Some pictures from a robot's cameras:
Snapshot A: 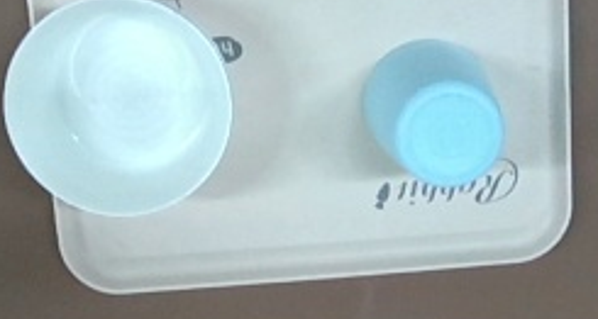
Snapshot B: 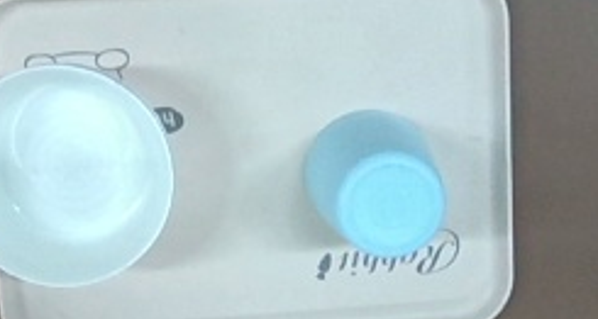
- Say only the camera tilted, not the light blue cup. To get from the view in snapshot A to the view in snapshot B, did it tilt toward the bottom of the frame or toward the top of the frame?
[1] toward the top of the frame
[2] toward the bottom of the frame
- 1
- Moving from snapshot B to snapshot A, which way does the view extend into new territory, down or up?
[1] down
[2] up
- 1
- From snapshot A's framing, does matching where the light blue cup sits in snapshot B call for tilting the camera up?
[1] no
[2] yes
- 2
